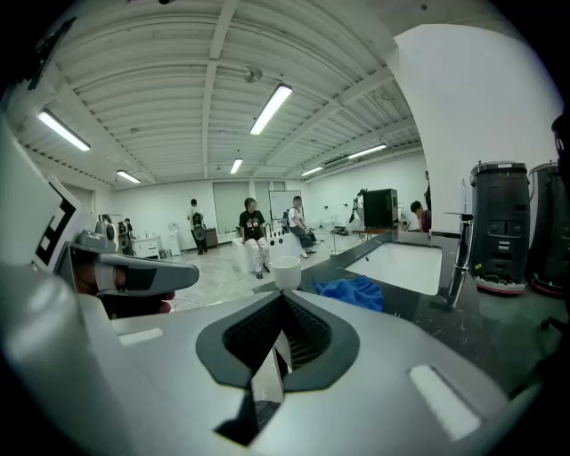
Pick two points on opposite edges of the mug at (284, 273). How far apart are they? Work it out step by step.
Physical span ~ 7.3 cm
Edges: (272, 273), (300, 273)
Apparent span = 300 - 272 = 28 px
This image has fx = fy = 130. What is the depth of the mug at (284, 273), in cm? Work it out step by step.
Depth = focal length * physical span / apparent span = 130 * 7.3 / 28 = 33.9 cm
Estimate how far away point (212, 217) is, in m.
4.968
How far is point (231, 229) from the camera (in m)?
5.363
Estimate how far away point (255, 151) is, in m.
3.638
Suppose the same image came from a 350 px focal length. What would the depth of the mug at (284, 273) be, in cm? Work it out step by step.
Depth = focal length * physical span / apparent span = 350 * 7.3 / 28 = 91.2 cm
